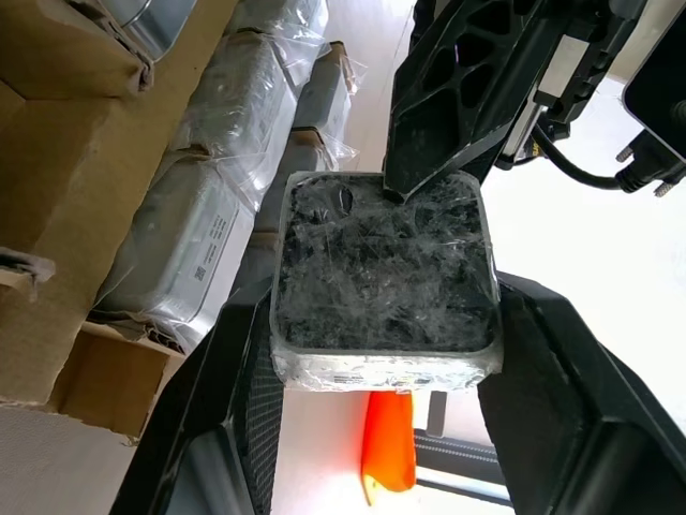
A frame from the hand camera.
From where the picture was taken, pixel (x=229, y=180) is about 13 centimeters away.
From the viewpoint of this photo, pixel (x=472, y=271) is 8 centimeters away.
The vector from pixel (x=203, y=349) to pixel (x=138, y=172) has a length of 6 centimeters.
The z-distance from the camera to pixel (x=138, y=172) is 11 centimeters.
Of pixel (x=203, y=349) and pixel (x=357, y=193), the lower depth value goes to pixel (x=203, y=349).
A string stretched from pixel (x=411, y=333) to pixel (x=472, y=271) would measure 2 centimeters.
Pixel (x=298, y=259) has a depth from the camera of 9 centimeters.
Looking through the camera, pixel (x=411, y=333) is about 8 centimeters away.
